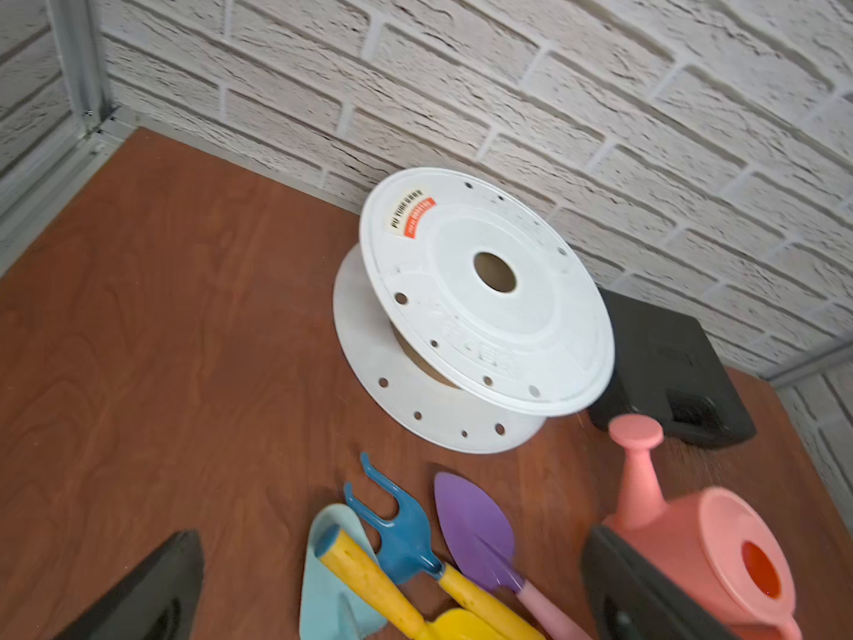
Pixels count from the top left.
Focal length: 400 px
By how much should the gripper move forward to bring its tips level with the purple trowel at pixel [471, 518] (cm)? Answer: About 18.8 cm
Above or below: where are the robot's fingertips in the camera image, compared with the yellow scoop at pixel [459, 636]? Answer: Above
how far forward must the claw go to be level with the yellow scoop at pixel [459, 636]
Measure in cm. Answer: About 11.0 cm
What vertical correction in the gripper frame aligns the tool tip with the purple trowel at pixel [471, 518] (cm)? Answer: 23.5 cm down
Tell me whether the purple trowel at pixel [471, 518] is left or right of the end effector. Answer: Right
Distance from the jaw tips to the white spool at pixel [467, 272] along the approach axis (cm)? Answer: About 31.8 cm
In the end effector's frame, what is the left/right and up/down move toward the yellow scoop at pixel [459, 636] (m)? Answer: 0.052 m to the right and 0.264 m down
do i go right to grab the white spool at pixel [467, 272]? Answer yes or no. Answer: Yes
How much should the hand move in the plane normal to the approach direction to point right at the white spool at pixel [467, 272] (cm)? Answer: 7.5 cm to the right and 5.7 cm down
